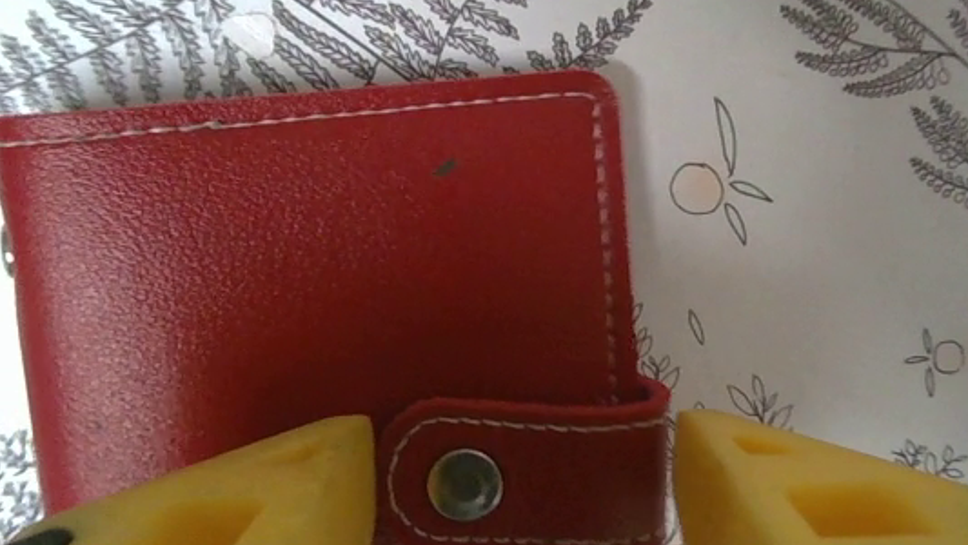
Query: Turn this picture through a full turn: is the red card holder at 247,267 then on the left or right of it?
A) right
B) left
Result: B)
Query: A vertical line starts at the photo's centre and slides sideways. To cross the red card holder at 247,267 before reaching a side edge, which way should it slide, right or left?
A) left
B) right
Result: A)
